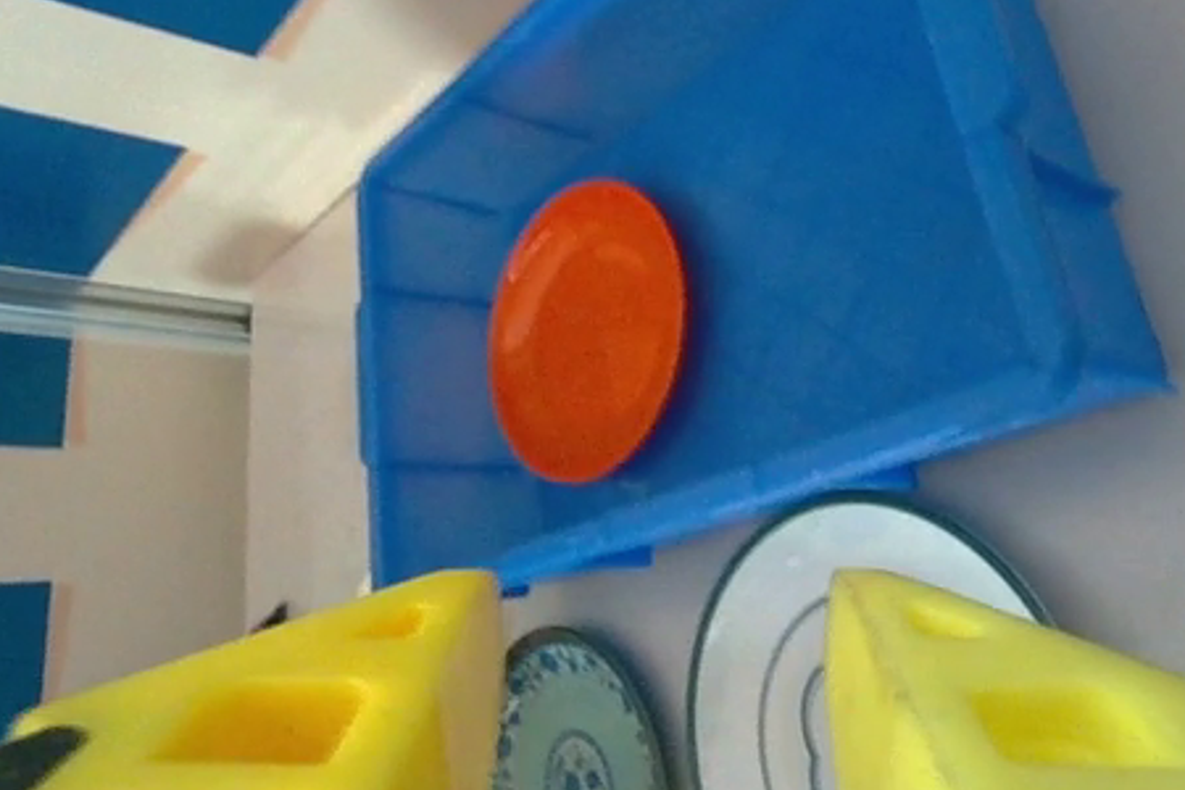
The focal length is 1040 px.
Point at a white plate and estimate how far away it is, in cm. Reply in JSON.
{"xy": [757, 683], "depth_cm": 42.0}
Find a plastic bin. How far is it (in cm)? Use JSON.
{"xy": [799, 46], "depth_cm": 46.3}
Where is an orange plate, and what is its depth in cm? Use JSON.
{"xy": [588, 309], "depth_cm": 53.2}
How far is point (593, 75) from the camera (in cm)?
50.0
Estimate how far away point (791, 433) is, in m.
0.43
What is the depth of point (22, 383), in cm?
86.2
